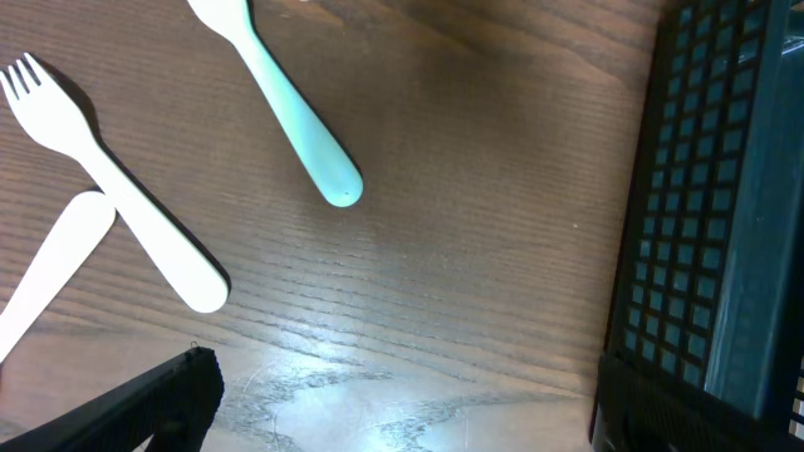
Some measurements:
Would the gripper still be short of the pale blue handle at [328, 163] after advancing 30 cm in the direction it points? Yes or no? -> no
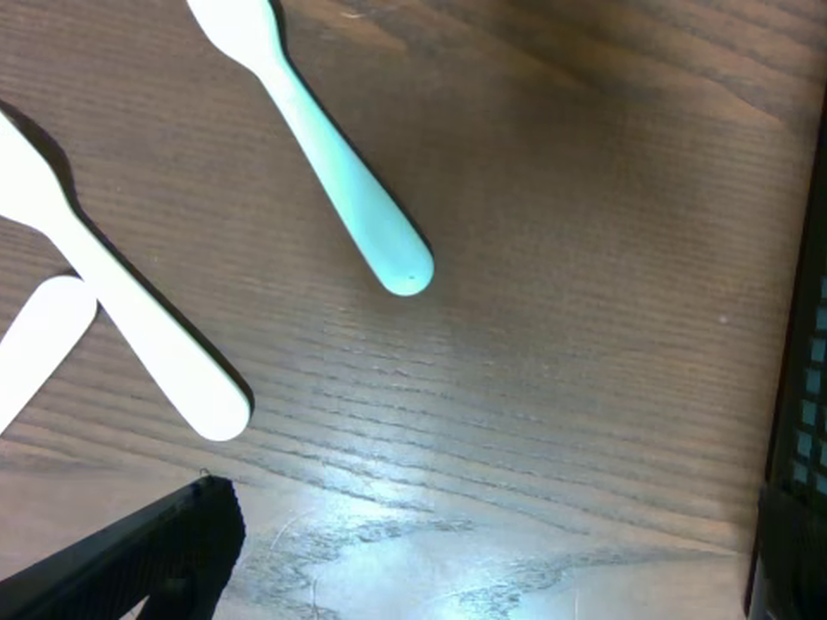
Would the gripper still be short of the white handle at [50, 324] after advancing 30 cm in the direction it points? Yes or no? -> no
